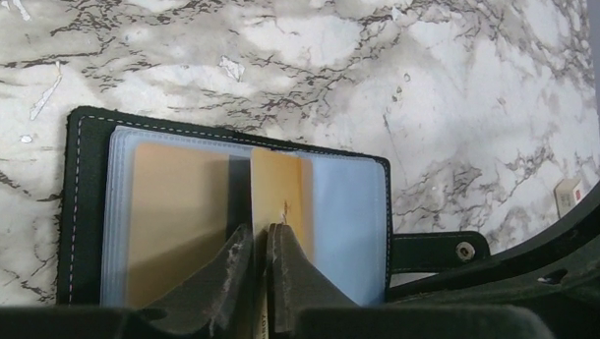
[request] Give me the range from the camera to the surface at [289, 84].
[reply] About 191 millimetres
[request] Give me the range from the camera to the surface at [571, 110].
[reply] About 440 millimetres
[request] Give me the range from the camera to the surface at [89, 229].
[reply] About 128 millimetres
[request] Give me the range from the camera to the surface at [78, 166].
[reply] About 127 millimetres
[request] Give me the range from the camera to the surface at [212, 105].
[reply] About 165 millimetres
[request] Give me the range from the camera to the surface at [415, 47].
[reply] About 259 millimetres
